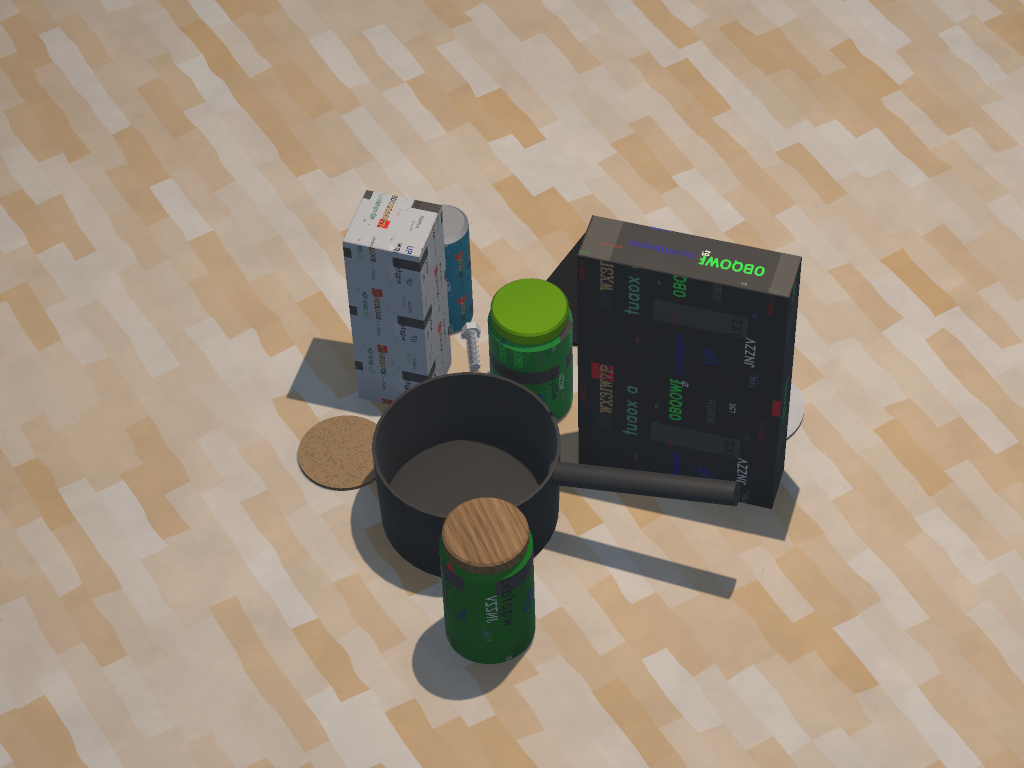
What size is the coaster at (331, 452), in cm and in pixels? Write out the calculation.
Actual span ≈ 6.9 cm
Opposite edges: (298, 452), (371, 453)
Apparent span = √((371 − 298)² + (453 − 452)²) = 73 px
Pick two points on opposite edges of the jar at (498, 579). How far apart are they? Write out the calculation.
Actual span ≈ 7.8 cm
Opposite edges: (442, 583), (533, 577)
Apparent span = √((533 − 442)² + (583 − 577)²) = 91 px
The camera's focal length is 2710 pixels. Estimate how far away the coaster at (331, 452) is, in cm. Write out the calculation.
Depth = focal length × actual span / apparent span = 2710 × 6.9 / 73 = 256.2 cm
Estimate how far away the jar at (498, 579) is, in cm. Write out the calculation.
Depth = focal length × actual span / apparent span = 2710 × 7.8 / 91 = 232.3 cm
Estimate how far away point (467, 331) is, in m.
2.633
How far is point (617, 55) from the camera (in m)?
2.896
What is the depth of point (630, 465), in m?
2.510
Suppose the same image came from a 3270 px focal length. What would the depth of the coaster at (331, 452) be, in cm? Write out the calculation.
Depth = focal length × actual span / apparent span = 3270 × 6.9 / 73 = 309.1 cm
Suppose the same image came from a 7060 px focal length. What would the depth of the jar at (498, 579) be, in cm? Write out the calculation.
Depth = focal length × actual span / apparent span = 7060 × 7.8 / 91 = 605.1 cm
